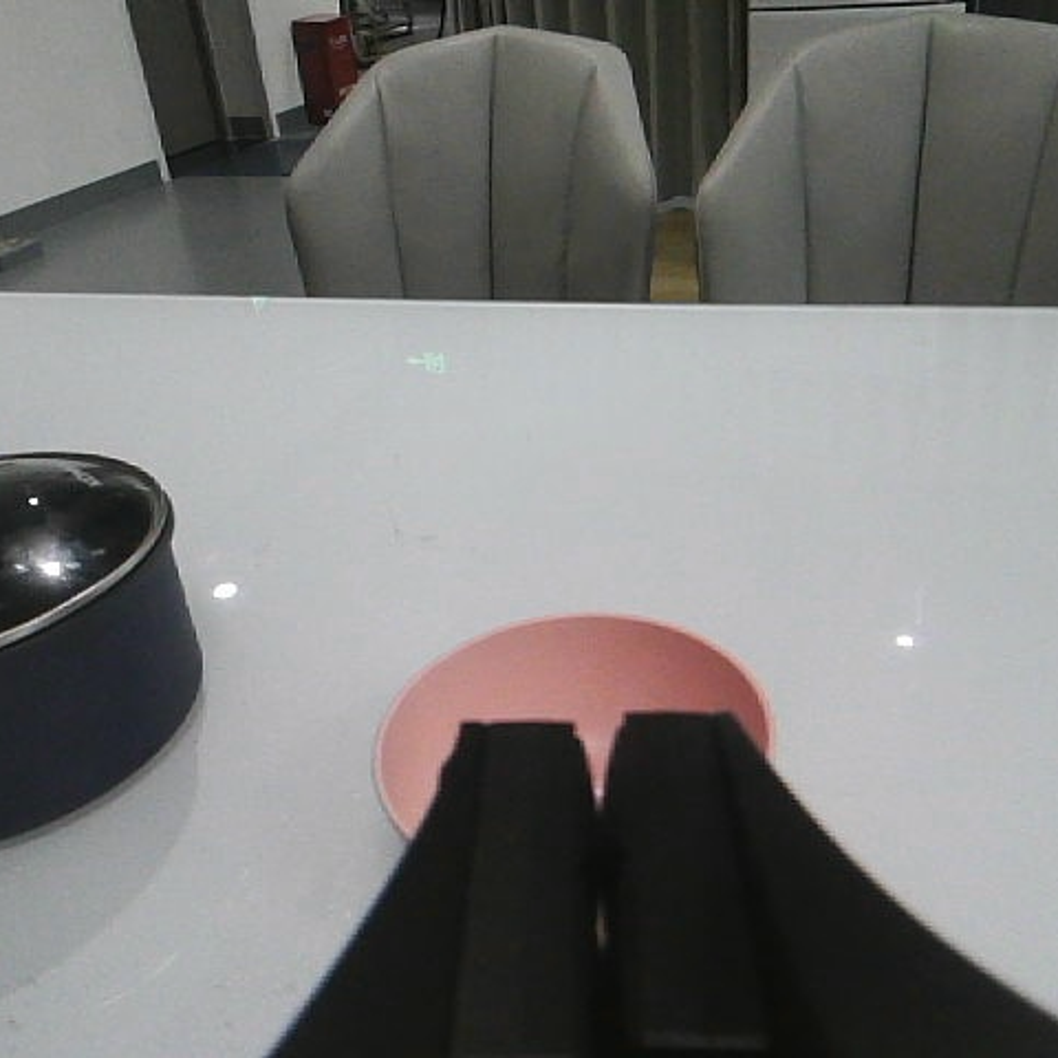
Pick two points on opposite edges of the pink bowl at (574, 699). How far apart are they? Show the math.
True span ≈ 13.5 cm
Opposite edges: (378, 748), (744, 668)
Span in pixels = sqrt((744 - 378)^2 + (748 - 668)^2) = 375 px
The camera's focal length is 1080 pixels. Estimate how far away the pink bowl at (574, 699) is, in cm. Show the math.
Distance from the camera = focal length * true span / span in pixels = 1080 * 13.5 / 375 = 38.9 cm
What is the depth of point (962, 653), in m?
0.486
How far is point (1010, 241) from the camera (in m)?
1.187
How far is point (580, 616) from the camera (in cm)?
42.9
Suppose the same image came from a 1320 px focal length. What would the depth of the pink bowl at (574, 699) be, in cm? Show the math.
Distance from the camera = focal length * true span / span in pixels = 1320 * 13.5 / 375 = 47.5 cm
